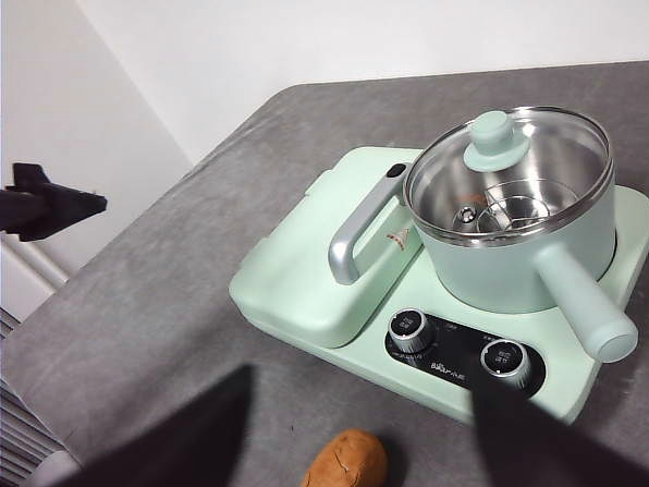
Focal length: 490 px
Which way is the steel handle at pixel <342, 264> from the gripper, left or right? Left.
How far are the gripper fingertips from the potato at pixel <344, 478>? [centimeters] 27.3cm.
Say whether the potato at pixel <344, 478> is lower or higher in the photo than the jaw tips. Lower.
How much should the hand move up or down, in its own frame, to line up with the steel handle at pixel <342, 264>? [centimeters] 8.6cm down.
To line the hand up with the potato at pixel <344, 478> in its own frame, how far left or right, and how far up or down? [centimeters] 1.0cm left and 20.9cm down.
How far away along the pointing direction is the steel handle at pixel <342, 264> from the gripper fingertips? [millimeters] 293mm.
